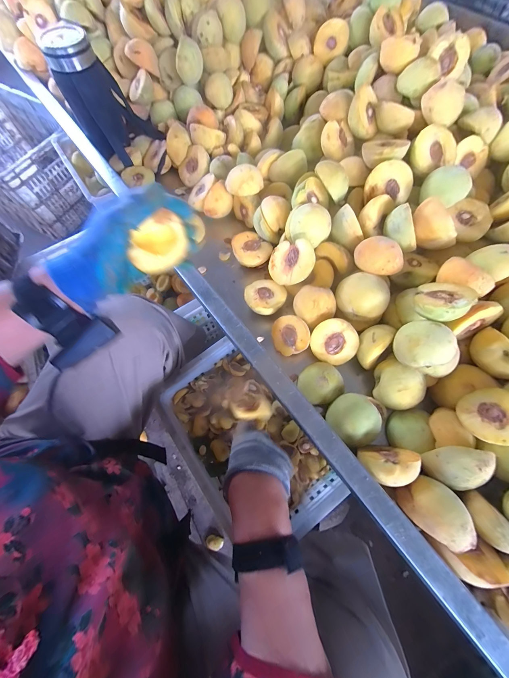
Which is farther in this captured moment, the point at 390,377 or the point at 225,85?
the point at 225,85

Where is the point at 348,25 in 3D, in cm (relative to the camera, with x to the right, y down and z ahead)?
(18.9, -63.2, 50.5)

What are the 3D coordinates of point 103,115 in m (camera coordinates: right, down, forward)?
(-0.279, -0.415, 0.464)

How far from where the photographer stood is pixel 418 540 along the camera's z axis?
0.249m

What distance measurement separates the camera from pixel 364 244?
0.340m

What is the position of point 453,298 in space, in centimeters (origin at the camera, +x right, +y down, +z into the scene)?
(22.4, -4.6, 28.2)

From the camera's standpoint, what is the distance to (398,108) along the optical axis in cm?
38.2

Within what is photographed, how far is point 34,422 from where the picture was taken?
328 millimetres

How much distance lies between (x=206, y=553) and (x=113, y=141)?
74.0cm

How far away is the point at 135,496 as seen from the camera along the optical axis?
30.9cm

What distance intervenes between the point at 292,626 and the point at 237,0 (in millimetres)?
951

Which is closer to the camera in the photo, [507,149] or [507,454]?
[507,454]

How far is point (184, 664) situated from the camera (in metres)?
0.257

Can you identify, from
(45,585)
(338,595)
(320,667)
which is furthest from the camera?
(338,595)

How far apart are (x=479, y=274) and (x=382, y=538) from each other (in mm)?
619

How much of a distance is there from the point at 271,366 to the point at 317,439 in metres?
0.101

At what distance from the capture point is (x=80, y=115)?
0.465 m

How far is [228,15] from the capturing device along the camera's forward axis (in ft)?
1.641

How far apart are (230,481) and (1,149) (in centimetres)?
159.9

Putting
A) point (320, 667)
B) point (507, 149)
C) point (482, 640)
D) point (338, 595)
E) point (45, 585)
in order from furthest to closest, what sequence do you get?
1. point (507, 149)
2. point (338, 595)
3. point (482, 640)
4. point (320, 667)
5. point (45, 585)

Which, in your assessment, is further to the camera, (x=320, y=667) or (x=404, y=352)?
(x=404, y=352)

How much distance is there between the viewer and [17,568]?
0.159 m

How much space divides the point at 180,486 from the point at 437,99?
0.926 metres
